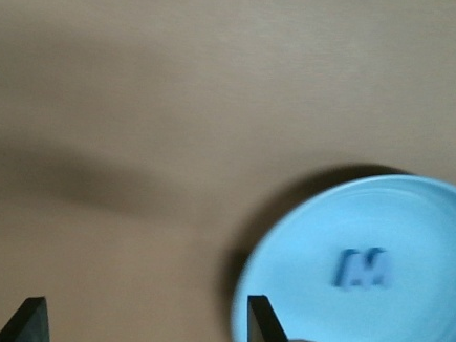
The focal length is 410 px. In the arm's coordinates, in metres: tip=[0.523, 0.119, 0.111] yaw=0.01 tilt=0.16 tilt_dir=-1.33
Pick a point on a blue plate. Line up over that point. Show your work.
Blue plate: at (385, 268)
Where the gripper would land: (150, 201)
Gap right in the picture ~ 0.165 m
Gap up in the picture ~ -0.054 m
Picture right, in the arm's axes = (cos(yaw), sin(yaw)) = (cos(0.01), sin(0.01)) = (1.000, 0.010)
Picture up, in the arm's axes = (-sin(yaw), cos(yaw)) = (-0.010, 1.000)
Move = gap right * picture right + gap up * picture up = 0.165 * (1.000, 0.010) + (-0.054) * (-0.010, 1.000) = (0.166, -0.052) m
New position = tip + move = (0.523, 0.119) + (0.166, -0.052) = (0.689, 0.067) m
Distance to move = sqrt(0.166**2 + (-0.052)**2) = 0.174 m
Already lined up (within 0.02 m)? 0.174 >= 0.02, so no
